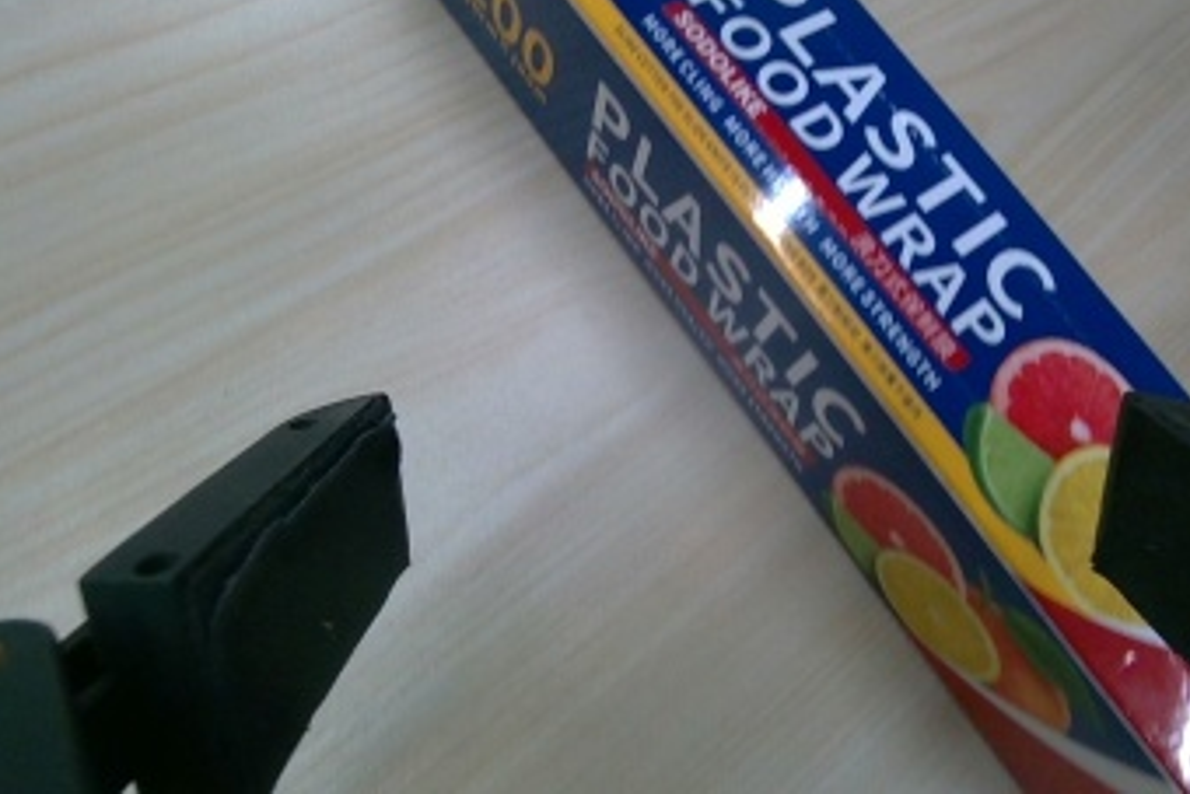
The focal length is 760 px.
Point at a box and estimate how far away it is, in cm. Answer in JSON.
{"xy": [918, 348], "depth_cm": 13.4}
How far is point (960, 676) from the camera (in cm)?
15.9
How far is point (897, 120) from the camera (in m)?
0.146
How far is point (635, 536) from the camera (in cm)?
16.5
